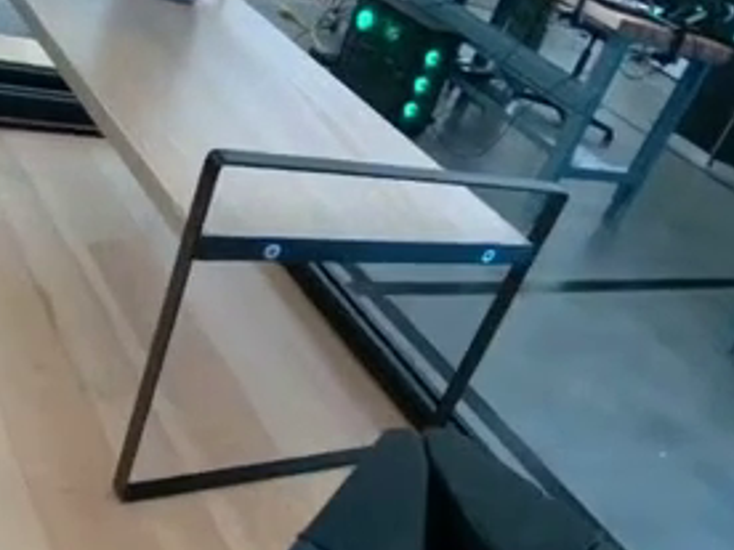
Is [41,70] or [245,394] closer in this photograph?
[245,394]

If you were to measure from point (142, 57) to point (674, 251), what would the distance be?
12.801 feet

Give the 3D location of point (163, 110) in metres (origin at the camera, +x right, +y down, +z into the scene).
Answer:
(-0.103, -0.082, 0.434)

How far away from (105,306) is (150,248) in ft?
0.300

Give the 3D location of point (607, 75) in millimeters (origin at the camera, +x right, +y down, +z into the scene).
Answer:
(911, -753, 3372)

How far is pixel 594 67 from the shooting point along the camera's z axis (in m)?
3.394

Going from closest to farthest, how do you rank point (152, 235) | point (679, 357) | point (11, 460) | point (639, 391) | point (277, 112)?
1. point (11, 460)
2. point (277, 112)
3. point (152, 235)
4. point (639, 391)
5. point (679, 357)

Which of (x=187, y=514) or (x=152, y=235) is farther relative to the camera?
(x=152, y=235)

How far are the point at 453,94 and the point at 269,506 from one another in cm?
386.5

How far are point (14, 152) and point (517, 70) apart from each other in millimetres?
3094

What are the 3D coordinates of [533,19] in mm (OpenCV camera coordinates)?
(679, -1045, 3652)

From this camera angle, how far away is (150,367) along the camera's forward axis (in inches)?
14.46

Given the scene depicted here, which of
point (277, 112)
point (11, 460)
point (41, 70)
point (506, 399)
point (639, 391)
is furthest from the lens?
point (639, 391)

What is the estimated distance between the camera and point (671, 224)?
4.445 metres

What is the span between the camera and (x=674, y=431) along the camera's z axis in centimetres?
256.5

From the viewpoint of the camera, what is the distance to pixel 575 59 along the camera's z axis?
3715mm

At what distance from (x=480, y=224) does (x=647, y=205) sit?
4.335m

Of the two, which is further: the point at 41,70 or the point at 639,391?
the point at 639,391

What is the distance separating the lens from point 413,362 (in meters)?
0.573

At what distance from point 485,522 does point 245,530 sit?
1.171 ft

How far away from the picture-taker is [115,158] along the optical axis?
2.352ft

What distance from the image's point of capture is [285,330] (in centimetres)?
58.7

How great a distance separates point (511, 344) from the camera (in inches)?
103.91
